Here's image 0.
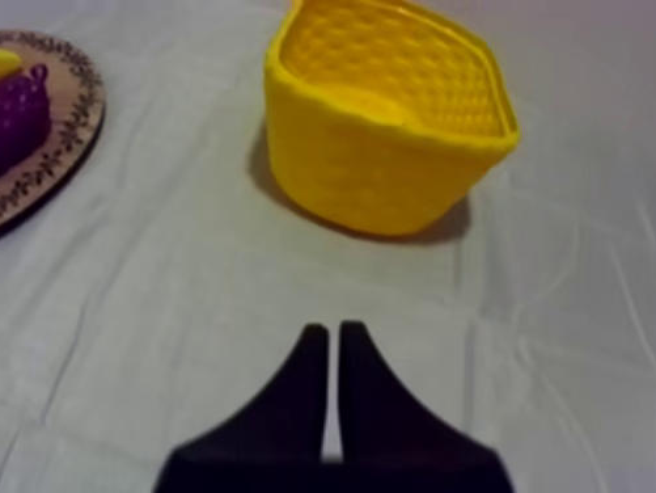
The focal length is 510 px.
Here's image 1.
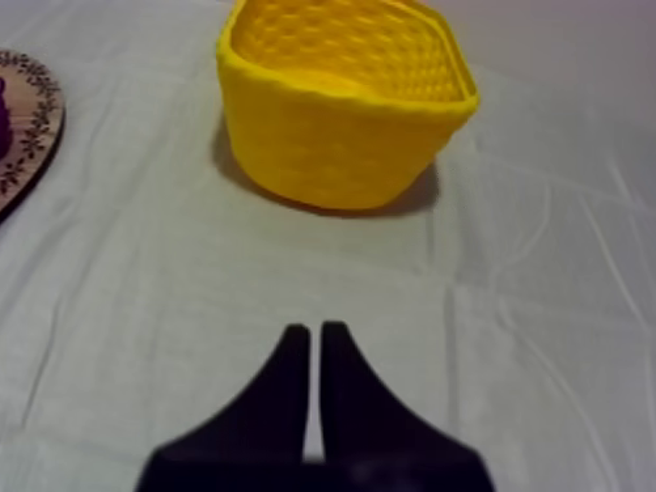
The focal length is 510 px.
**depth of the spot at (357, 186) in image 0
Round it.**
34 centimetres

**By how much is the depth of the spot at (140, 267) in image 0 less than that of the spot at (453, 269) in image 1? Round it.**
6 centimetres

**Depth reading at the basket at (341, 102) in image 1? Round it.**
29 centimetres

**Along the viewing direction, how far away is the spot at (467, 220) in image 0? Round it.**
42 centimetres

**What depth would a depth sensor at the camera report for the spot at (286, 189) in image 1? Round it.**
36 centimetres

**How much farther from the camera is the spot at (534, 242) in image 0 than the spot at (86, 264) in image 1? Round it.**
13 centimetres

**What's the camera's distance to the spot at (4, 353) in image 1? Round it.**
24 centimetres

